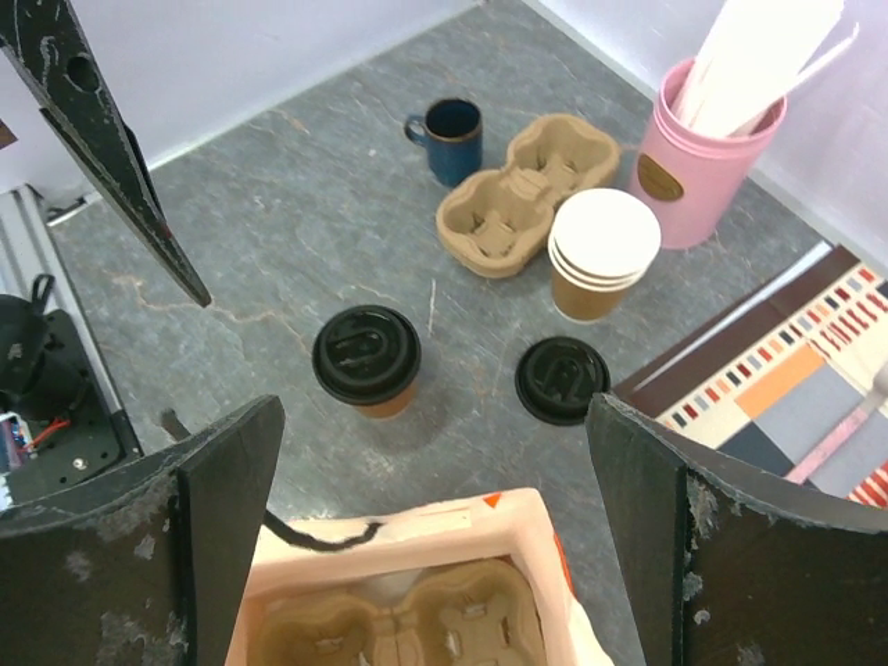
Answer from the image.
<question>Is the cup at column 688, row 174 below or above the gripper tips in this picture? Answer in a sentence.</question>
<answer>In the picture, the cup at column 688, row 174 is above the gripper tips.</answer>
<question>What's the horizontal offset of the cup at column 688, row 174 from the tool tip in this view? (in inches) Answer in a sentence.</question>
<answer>The left/right displacement of the cup at column 688, row 174 relative to the tool tip is 9.0 inches right.</answer>
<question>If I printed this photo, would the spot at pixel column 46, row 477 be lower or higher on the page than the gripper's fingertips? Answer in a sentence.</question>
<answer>In the photo, the spot at pixel column 46, row 477 appears lower than the gripper's fingertips.</answer>
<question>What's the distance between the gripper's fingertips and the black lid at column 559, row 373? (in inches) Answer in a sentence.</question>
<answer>Right now, the black lid at column 559, row 373 is 14.9 inches from the gripper tips.</answer>
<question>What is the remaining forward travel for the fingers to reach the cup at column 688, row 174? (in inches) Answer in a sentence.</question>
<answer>Looking down the gripper's axis, the fingertips are behind the cup at column 688, row 174 by 13.5 inches.</answer>
